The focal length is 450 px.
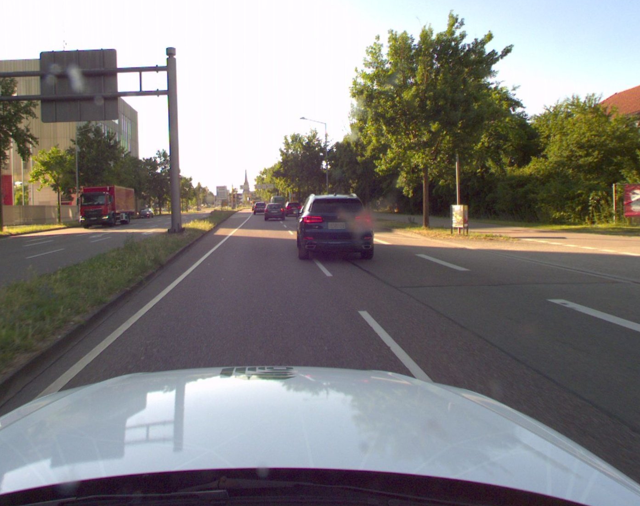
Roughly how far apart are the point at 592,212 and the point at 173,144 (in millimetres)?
20029

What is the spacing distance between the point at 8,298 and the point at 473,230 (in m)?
20.3

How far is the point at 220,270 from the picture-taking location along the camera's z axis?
10026 mm

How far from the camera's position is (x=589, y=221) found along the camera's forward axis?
77.2 feet

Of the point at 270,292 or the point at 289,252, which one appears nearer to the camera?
the point at 270,292

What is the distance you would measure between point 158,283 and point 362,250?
15.9 feet

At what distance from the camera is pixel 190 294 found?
24.2 feet

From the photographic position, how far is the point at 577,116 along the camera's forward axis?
27.0 meters

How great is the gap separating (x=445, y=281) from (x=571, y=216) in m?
17.9

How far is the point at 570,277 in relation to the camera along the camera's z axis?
31.7 feet

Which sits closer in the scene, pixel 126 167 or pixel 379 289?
pixel 379 289

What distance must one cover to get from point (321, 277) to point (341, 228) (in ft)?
6.37

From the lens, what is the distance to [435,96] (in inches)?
750

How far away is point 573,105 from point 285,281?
25.2 m

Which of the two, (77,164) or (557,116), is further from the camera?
(77,164)

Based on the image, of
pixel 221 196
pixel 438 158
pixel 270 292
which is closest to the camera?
pixel 270 292

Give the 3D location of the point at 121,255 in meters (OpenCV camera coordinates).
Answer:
(-4.88, 0.09, 10.27)

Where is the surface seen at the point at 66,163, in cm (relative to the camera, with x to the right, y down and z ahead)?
(-2415, -816, 3844)

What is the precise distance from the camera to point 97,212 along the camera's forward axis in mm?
33554

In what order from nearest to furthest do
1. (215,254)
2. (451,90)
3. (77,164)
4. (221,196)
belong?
(215,254)
(451,90)
(77,164)
(221,196)

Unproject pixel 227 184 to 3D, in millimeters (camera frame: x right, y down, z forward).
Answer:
(-13728, -9717, 62521)

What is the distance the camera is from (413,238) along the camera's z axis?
18.8 metres

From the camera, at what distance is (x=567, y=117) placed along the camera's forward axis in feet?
96.6
